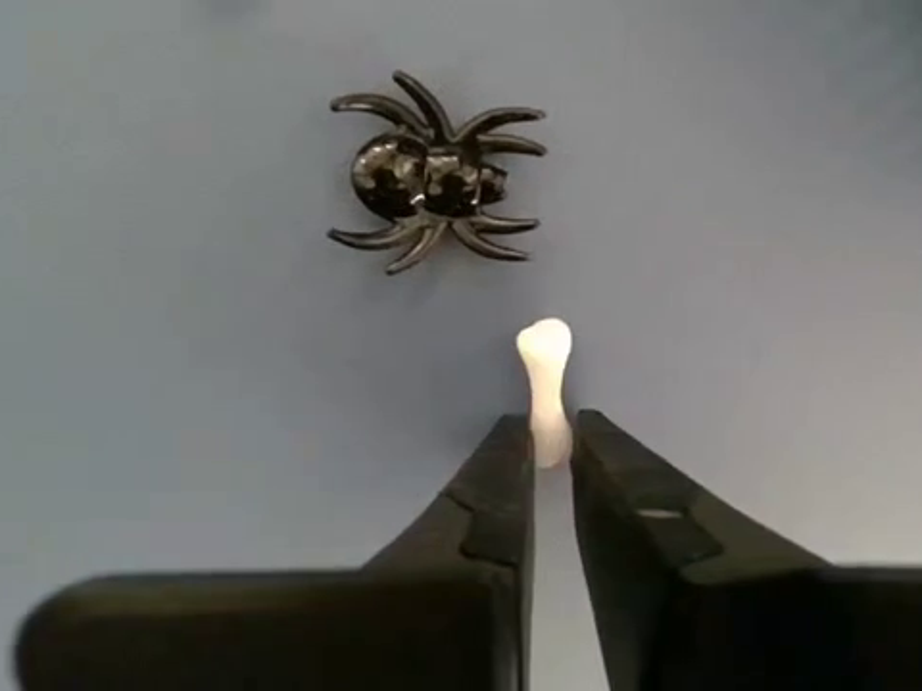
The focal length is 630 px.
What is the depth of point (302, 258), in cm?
9.4
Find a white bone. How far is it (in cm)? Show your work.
Position in the image: (546, 338)
Opposite edges: (544, 319), (544, 467)
Size in pixels = 467 - 319 = 148 px
True size ≈ 2.7 cm
Distance = focal length · true size / size in pixels = 630 · 2.7 / 148 = 11.5 cm
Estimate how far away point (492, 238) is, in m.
0.099
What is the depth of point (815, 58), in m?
0.103
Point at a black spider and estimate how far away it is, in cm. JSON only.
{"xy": [425, 181], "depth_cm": 9.2}
